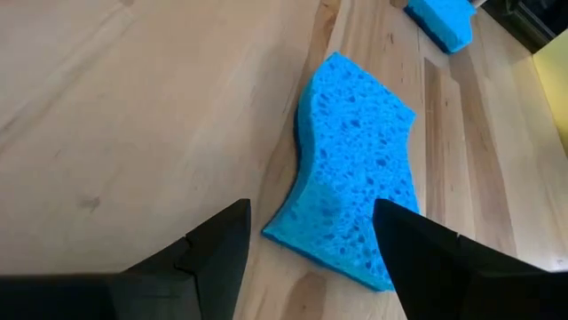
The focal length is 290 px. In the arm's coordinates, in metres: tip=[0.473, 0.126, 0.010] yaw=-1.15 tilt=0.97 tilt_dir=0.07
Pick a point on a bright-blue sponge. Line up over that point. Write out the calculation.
Bright-blue sponge: at (356, 178)
Spot straight below the gripper: (316, 209)
Offset right in the image ≈ 0.021 m
Offset up in the image ≈ 0.018 m
Image right, in the arm's axes = (cos(yaw), sin(yaw)) = (cos(-1.15), sin(-1.15)) = (0.408, -0.913)
Image up, in the arm's axes = (-sin(yaw), cos(yaw)) = (0.913, 0.408)
Move = offset right × image right + offset up × image up = 0.021 × (0.408, -0.913) + 0.018 × (0.913, 0.408) = (0.025, -0.012) m
Goal = tip + move = (0.473, 0.126) + (0.025, -0.012) = (0.498, 0.114) m
Distance to move = √(0.025² + (-0.012)²) = 0.028 m
Lined up before moving (within 0.02 m)? 0.028 ≥ 0.02, so no
